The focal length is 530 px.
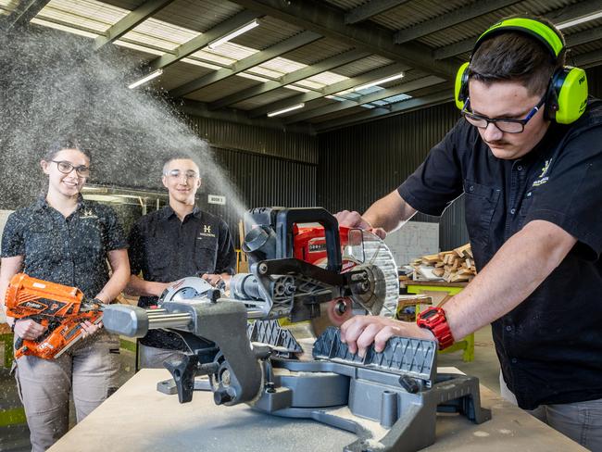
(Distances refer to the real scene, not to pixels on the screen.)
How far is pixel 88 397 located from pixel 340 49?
8.48 m

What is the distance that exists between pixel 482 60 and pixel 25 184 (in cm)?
955

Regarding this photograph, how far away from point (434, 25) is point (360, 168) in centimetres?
603

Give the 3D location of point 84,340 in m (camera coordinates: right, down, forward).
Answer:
(-1.05, 0.56, 2.58)

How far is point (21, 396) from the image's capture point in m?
2.54

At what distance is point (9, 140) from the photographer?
289 inches

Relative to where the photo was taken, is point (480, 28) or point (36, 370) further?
point (480, 28)

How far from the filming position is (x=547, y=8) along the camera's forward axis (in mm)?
7734

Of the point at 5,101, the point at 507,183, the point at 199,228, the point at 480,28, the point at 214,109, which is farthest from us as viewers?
the point at 214,109

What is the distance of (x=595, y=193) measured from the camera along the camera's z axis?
128 centimetres

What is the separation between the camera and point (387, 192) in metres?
13.6

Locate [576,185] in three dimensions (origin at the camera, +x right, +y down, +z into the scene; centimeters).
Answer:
(67, -10, 129)

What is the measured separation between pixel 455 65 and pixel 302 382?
10.3m

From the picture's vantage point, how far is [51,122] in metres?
6.27

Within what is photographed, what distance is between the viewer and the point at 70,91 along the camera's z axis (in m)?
7.40

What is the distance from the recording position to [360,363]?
1282 mm

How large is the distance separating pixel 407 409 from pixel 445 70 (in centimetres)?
1004

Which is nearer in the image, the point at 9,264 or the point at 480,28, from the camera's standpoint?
the point at 9,264

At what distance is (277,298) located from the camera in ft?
4.14

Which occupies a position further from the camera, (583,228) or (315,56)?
(315,56)

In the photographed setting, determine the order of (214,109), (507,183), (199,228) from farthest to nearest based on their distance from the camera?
1. (214,109)
2. (199,228)
3. (507,183)

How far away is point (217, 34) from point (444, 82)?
5.16m

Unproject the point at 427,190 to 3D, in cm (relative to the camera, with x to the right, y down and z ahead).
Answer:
(47, -13, 198)
